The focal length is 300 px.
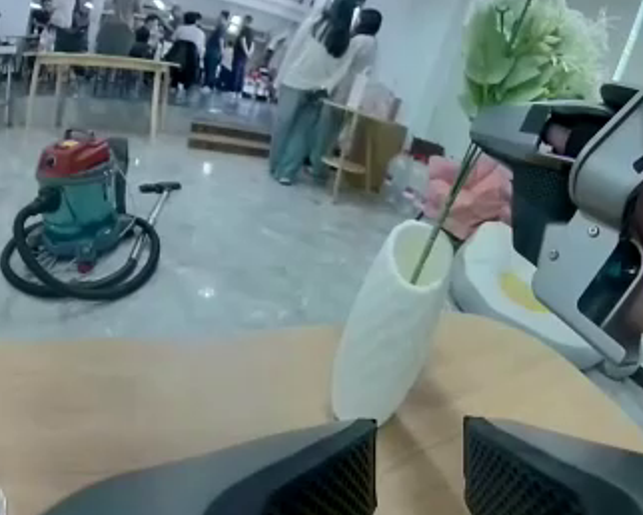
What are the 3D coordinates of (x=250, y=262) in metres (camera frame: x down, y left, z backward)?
(0.022, 0.320, -1.424)

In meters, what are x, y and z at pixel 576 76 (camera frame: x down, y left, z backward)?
(-0.142, -0.175, -0.151)

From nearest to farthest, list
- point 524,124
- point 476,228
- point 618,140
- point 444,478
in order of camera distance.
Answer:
point 618,140, point 524,124, point 444,478, point 476,228

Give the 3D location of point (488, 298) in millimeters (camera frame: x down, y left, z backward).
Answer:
(188, -738, -1208)

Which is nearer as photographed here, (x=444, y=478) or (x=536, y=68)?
(x=536, y=68)

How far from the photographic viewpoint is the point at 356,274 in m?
1.51

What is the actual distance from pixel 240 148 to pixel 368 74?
61.64 inches

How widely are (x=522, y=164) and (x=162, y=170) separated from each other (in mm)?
2541

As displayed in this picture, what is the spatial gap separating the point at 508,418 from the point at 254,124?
3.73 m

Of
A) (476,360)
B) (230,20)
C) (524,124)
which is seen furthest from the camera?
(230,20)

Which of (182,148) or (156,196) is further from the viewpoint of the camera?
(182,148)

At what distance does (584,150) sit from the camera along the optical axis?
3.56 inches

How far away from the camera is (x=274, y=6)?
259.34 inches

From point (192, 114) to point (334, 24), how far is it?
2071mm

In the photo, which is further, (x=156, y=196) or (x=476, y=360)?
(x=156, y=196)

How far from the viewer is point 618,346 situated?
0.08 m

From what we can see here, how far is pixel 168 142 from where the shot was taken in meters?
2.98

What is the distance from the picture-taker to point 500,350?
0.42 metres

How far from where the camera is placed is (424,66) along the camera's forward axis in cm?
276.0

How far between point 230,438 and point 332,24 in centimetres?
244.3

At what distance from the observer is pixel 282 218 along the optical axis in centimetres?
194.0

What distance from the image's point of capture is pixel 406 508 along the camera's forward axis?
213 millimetres

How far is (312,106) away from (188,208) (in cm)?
120.4
